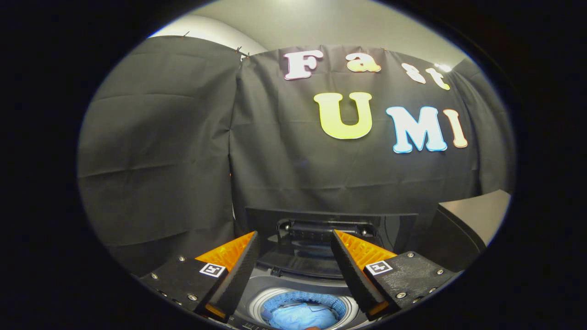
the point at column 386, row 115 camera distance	65.7 centimetres
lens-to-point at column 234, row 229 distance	68.8 centimetres
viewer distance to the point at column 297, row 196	74.1 centimetres
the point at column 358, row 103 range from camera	68.9 centimetres
